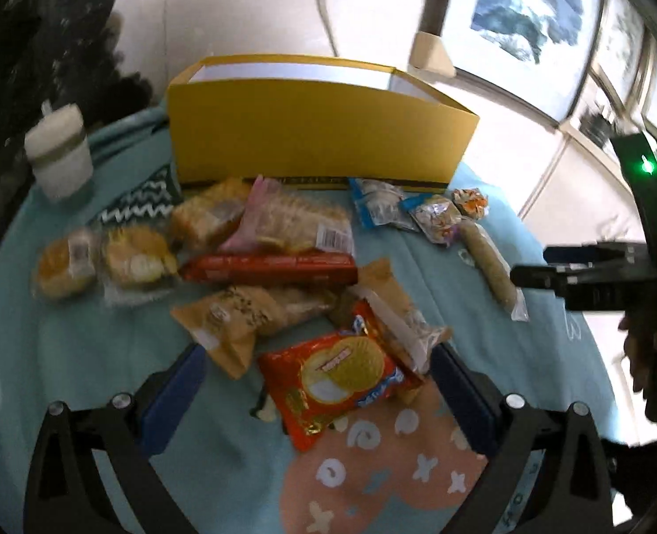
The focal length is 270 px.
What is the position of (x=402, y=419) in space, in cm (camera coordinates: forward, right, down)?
(14.9, 4.8, 9.7)

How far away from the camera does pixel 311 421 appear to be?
13.0 centimetres

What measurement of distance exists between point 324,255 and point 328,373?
0.078 metres

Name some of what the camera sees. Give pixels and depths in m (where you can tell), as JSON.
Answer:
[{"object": "orange biscuit packet", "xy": [341, 383], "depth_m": 0.135}, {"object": "teal cloth", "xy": [75, 339]}, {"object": "white lidded cup", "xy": [59, 158]}, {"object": "yellow box", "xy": [318, 131], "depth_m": 0.227}, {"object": "long red packet", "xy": [270, 268], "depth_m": 0.170}]

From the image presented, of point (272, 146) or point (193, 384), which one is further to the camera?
point (272, 146)

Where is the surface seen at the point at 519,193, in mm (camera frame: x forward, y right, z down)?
(862, 769, -294)

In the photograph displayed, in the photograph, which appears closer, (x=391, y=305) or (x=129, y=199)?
(x=391, y=305)

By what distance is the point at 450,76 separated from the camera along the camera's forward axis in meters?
0.419

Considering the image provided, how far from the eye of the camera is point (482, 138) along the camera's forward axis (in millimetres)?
620

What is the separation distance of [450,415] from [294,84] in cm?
27.5

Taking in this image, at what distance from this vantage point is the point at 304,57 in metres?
0.330

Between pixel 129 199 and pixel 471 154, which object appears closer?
pixel 129 199

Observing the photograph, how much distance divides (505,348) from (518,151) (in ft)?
2.694

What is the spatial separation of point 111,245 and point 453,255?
1.005 ft

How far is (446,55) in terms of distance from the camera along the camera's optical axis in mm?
373

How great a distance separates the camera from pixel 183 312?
148 mm

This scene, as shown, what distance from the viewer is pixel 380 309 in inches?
6.54

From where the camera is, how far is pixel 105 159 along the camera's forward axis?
0.865 feet
